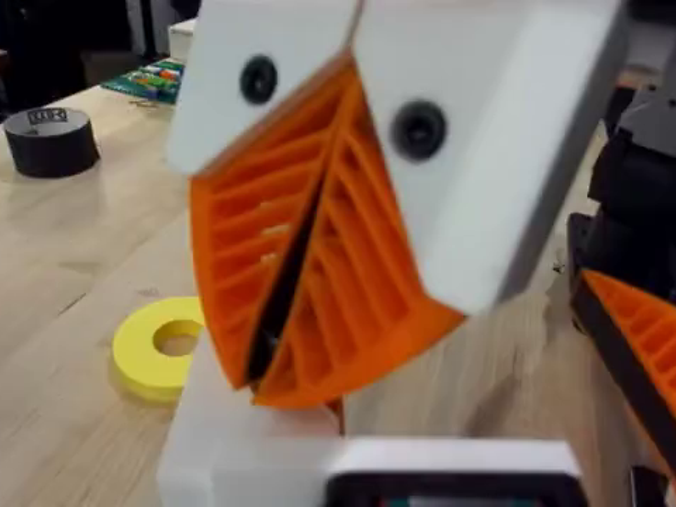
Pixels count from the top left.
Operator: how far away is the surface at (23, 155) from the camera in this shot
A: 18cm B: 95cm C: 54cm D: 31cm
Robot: C
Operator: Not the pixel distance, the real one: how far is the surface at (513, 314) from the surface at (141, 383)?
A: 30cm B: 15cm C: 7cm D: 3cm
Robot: A
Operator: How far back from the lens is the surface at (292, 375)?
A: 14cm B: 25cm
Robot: A
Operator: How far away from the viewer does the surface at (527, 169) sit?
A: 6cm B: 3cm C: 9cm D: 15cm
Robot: C
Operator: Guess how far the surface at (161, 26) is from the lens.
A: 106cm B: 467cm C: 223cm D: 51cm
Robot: C
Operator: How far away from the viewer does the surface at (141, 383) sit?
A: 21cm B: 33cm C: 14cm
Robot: B
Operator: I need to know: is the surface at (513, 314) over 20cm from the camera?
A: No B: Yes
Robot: B
